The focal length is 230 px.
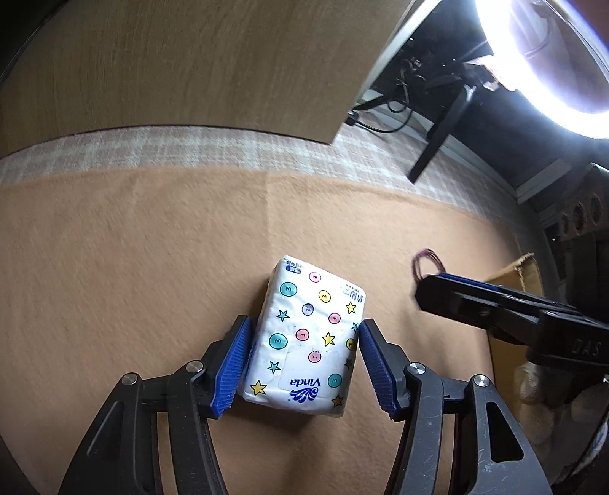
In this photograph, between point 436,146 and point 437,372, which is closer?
point 437,372

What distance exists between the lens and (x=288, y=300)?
10.3cm

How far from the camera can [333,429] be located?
11.7cm

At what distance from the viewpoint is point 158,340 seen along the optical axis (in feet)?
0.327

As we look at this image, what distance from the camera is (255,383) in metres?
0.085

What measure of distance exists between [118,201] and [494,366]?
0.411 m

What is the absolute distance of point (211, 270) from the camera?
12.6 centimetres

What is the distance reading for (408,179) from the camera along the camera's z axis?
255 millimetres

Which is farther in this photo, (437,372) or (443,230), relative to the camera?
(443,230)

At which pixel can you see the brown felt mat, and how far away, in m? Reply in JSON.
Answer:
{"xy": [133, 267], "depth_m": 0.107}

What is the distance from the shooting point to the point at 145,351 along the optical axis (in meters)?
0.095

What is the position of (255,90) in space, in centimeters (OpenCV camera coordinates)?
(-3.9, -13.4, 14.6)

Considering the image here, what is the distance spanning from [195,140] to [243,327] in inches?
5.90

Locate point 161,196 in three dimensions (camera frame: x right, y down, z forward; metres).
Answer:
(-0.093, -0.041, 0.128)

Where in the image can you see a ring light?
(541, 65)

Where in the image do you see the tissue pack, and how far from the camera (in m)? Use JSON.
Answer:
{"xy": [309, 335], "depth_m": 0.099}

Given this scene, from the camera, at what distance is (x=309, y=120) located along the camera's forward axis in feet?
0.601

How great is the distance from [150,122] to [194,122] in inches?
1.54

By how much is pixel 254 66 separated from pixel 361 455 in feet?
0.940

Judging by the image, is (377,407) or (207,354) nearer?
(207,354)
